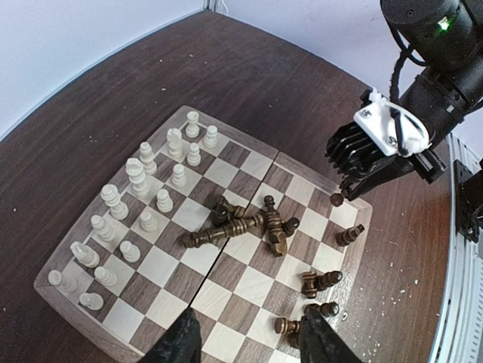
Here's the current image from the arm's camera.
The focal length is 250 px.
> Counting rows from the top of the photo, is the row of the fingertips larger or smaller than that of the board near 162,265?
larger
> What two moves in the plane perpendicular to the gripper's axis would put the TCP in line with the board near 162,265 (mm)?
left 82 / down 69
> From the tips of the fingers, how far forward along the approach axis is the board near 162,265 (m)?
0.108
